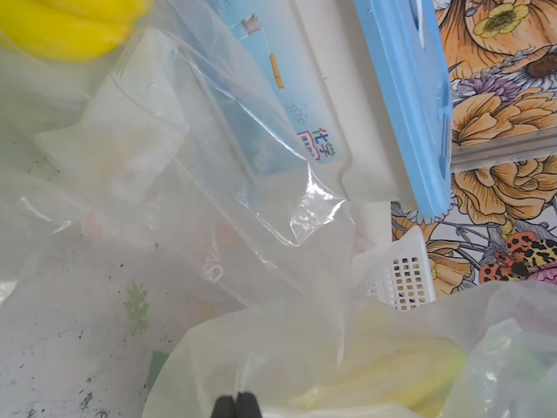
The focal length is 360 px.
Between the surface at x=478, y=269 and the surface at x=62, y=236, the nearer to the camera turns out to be the surface at x=62, y=236.
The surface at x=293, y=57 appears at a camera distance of 28.4 cm.
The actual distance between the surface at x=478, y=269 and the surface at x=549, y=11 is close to 46.7 cm.
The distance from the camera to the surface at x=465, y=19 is 57.9 cm.
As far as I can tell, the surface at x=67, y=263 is 21.4 cm from the camera.
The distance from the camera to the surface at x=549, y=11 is 56.6 cm.
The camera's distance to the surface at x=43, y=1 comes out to 17.0 cm.
